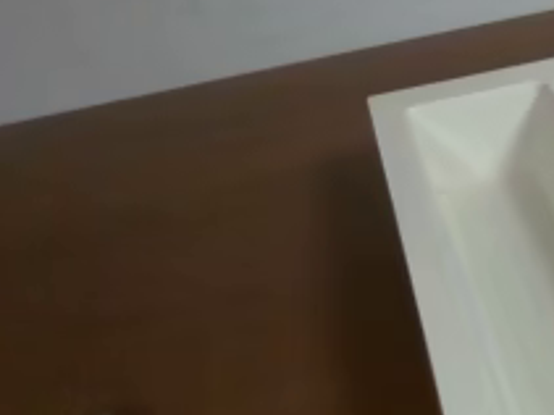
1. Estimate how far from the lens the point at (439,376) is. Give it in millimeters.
About 270 millimeters from the camera.
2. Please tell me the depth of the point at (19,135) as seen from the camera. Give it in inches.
It's about 24.4 inches away.
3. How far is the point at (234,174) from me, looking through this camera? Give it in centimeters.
It's about 50.6 centimeters away.
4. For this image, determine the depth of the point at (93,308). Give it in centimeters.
About 43.4 centimeters from the camera.
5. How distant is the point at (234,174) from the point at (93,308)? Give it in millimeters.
It comes to 117 millimeters.
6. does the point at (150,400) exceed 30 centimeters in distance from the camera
yes
